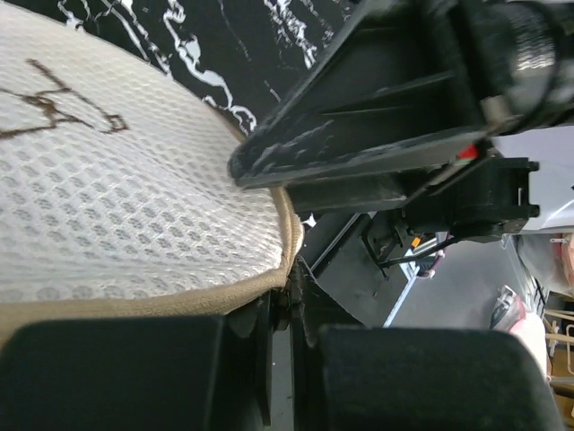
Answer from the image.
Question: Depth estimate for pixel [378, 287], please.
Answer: 426mm

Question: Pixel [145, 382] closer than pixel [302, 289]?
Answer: yep

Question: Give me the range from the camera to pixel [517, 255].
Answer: 748mm

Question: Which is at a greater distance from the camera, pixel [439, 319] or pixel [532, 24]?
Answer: pixel [439, 319]

